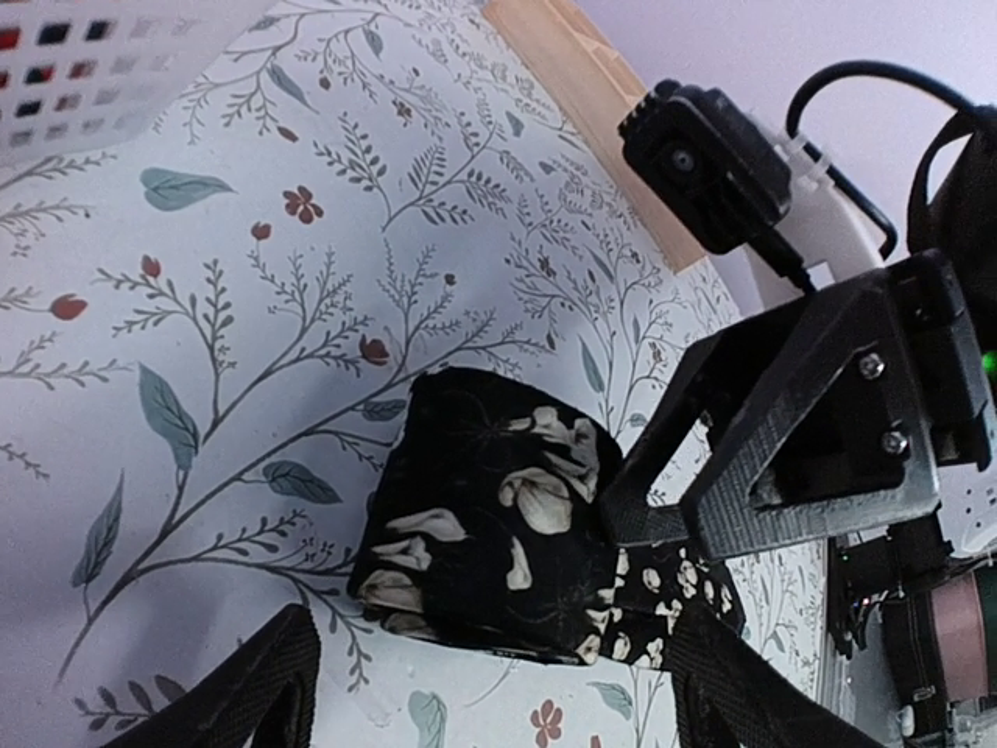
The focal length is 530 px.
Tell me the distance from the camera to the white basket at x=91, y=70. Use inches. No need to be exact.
3 in
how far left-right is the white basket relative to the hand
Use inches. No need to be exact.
Left by 4 in
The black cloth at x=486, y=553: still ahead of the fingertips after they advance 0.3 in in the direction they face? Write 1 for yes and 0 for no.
1
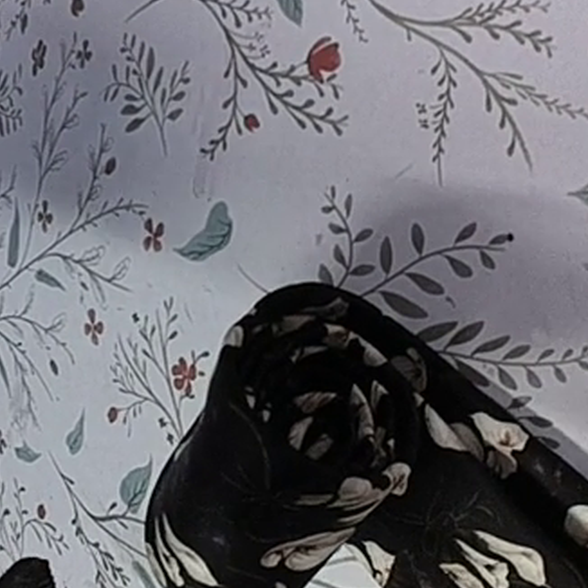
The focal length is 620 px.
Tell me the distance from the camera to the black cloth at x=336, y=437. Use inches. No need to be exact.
5 in
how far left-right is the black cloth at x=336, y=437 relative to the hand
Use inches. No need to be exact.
Right by 1 in
